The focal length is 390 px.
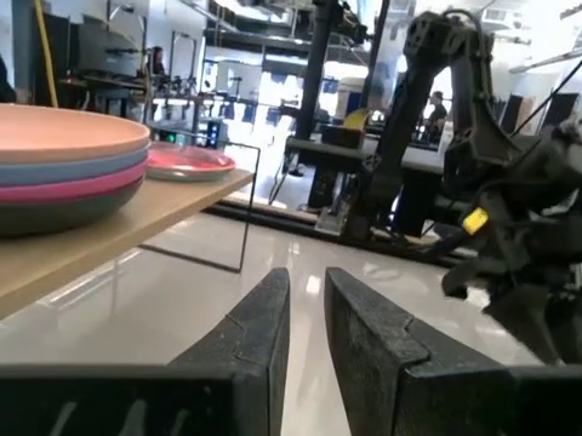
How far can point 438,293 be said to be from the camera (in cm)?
61.9

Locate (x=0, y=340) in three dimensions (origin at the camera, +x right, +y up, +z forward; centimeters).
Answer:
(-26.4, -11.2, 34.0)

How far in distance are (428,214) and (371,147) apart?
23.3 cm

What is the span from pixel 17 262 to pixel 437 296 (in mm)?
561

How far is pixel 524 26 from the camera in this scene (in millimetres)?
4475

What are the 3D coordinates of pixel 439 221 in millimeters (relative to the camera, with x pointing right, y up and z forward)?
(389, -8, 1049)

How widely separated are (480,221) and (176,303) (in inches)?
14.07

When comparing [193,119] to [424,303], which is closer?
[424,303]

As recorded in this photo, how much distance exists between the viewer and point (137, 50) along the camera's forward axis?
4.068 m

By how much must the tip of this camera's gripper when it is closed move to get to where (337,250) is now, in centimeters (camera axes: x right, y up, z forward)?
(8.0, -3.9, 62.0)

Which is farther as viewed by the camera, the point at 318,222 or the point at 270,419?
the point at 318,222

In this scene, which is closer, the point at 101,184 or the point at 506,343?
the point at 101,184

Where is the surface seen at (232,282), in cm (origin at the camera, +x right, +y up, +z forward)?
(-8.0, -8.8, 52.9)

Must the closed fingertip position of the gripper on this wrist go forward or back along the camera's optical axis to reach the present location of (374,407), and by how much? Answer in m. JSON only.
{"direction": "back", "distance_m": 0.039}

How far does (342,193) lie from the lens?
2.688 feet

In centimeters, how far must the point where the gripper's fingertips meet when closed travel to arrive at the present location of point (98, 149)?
17.9

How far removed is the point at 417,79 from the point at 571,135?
279 millimetres

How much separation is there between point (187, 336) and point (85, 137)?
218 mm

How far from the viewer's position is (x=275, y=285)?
9.2 cm

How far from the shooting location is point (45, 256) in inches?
8.50

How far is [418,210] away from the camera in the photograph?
104.6 cm

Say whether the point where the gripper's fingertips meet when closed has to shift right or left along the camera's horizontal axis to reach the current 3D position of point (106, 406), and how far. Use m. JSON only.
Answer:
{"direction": "left", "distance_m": 0.022}

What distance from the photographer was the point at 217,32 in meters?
4.234

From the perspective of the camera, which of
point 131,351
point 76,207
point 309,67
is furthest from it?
point 309,67

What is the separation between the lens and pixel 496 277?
15.10 inches

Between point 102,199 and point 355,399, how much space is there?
8.39 inches

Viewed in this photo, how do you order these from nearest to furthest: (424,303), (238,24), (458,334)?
(458,334)
(424,303)
(238,24)
